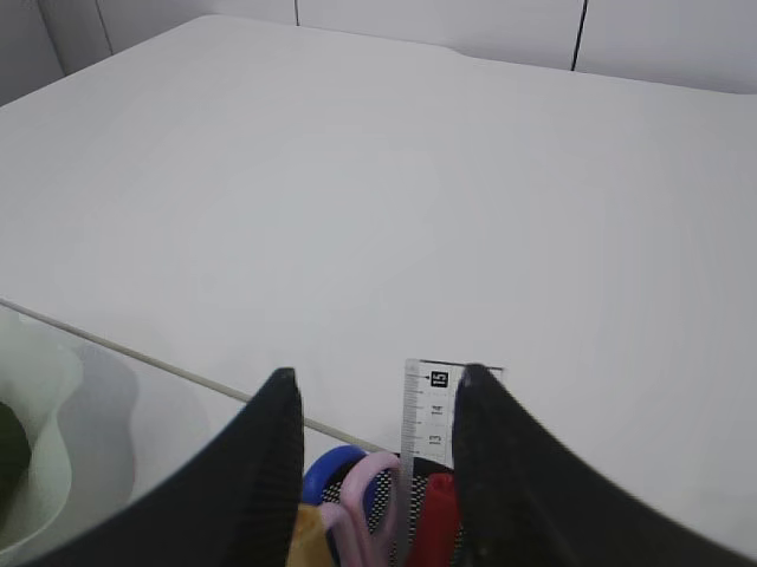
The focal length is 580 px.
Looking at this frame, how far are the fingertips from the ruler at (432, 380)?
5.3 centimeters
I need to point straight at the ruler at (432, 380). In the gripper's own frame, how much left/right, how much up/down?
1.7 centimeters right, then 2.9 centimeters down
